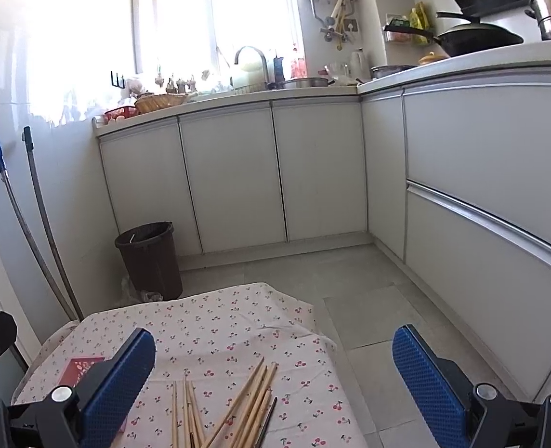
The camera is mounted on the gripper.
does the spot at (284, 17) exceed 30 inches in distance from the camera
yes
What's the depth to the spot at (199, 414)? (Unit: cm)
It's 35.1 centimetres away.
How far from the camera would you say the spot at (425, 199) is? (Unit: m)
0.845 metres, roughly.
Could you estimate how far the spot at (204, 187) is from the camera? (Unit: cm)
Approximately 127.2 centimetres.
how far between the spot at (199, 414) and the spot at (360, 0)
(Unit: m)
Close to 2.081 metres.
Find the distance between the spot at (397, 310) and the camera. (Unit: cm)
The spot at (397, 310) sits about 92.2 centimetres away.
